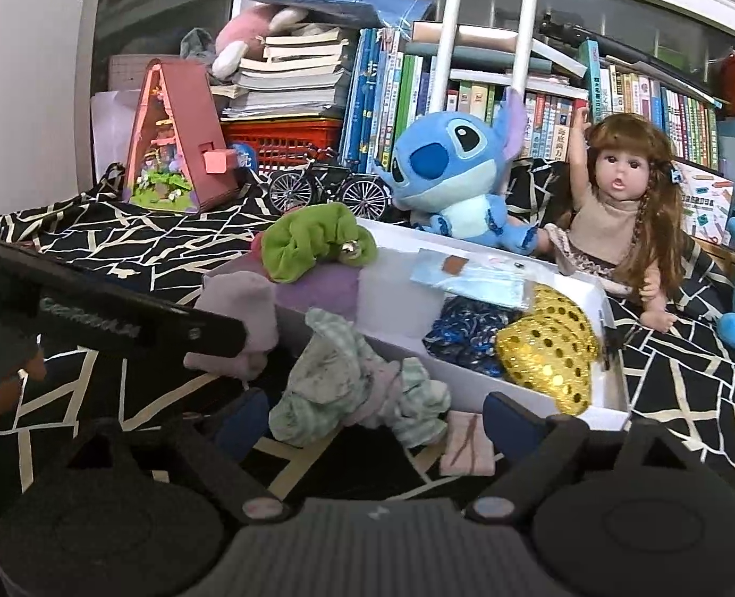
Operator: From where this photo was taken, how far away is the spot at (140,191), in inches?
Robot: approximately 22.2 in
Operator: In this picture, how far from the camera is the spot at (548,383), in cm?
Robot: approximately 20.2 cm
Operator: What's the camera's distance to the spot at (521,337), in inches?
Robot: approximately 8.4 in
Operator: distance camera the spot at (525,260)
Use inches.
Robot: approximately 15.1 in
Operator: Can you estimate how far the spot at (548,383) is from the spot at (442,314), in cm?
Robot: approximately 9.4 cm
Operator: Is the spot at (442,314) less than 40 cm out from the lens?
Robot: yes
